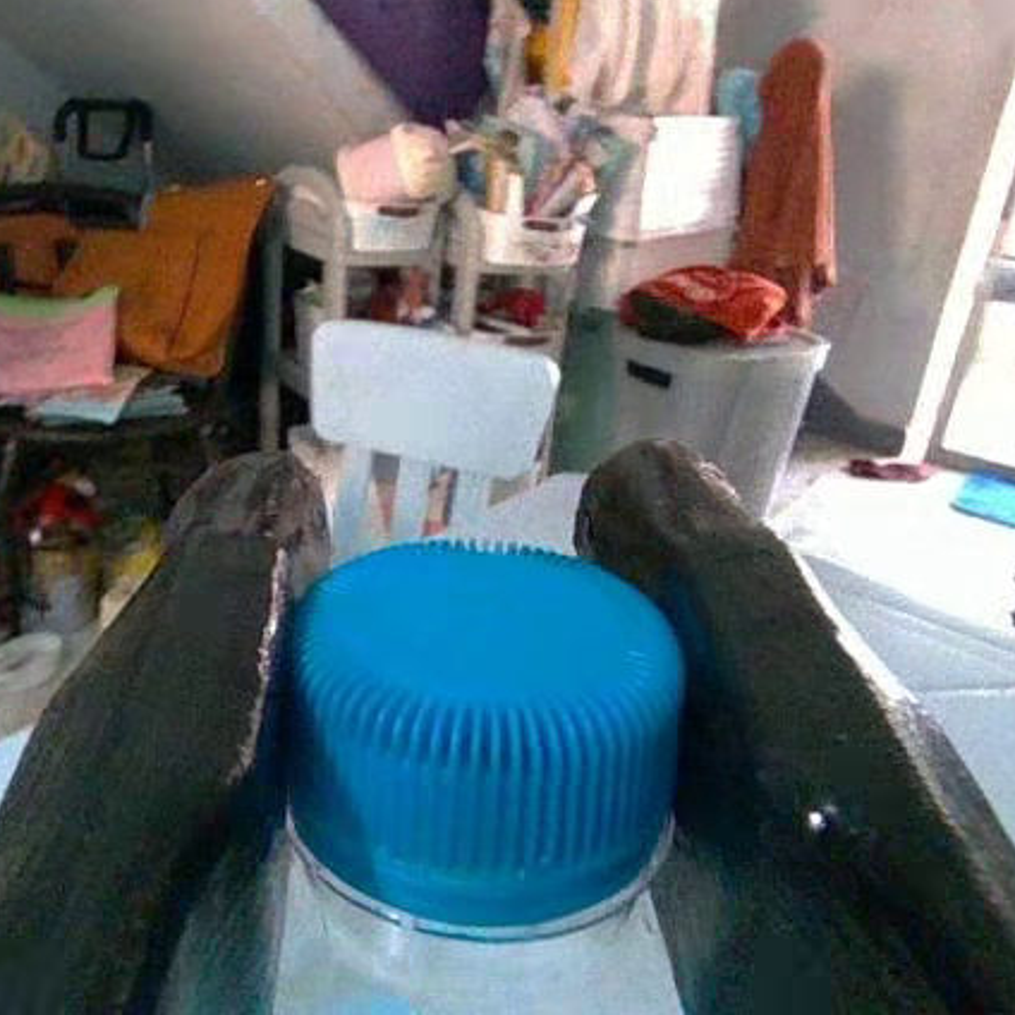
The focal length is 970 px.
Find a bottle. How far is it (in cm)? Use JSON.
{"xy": [484, 697], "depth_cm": 6.4}
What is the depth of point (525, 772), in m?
0.06
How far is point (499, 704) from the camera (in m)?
0.06
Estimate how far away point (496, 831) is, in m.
0.06
